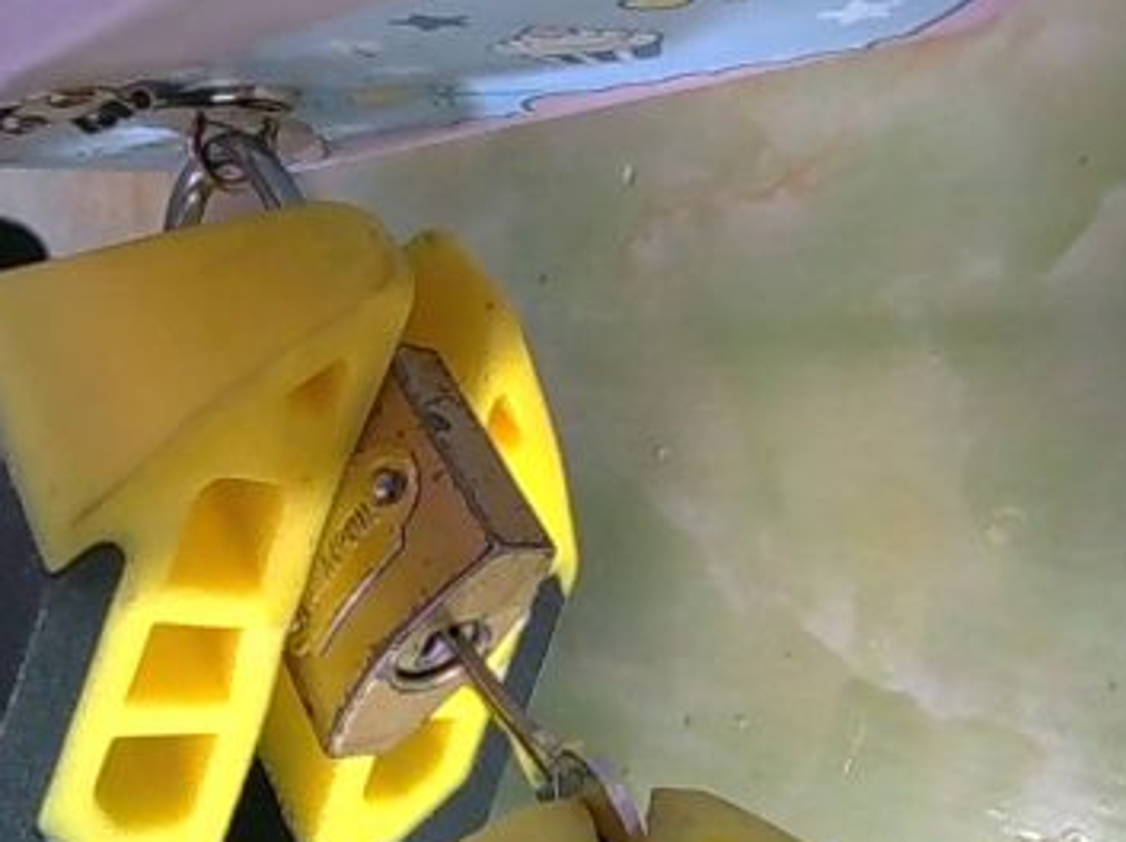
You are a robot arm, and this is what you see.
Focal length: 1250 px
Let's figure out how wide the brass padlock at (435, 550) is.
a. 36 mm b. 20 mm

b

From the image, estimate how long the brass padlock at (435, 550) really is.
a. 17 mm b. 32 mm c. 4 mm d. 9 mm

b

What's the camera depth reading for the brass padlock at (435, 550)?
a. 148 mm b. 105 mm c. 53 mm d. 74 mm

b

